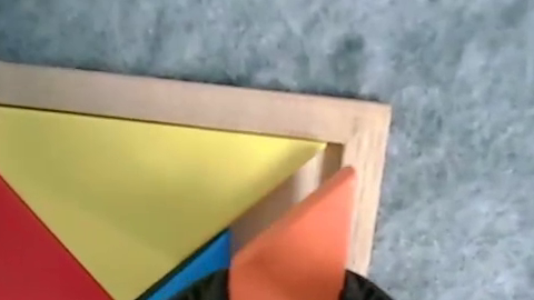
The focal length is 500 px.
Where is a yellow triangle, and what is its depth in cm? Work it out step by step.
Pixel: (132, 193)
Endpoints: (112, 298), (133, 121)
Apparent span = √((133 − 112)² + (298 − 121)²) = 178 px
Real span ≈ 4.7 cm
Distance = focal length × real span / apparent span = 500 × 4.7 / 178 = 13.2 cm
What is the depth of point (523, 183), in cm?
12.3
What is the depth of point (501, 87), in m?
0.118
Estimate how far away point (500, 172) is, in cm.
12.3
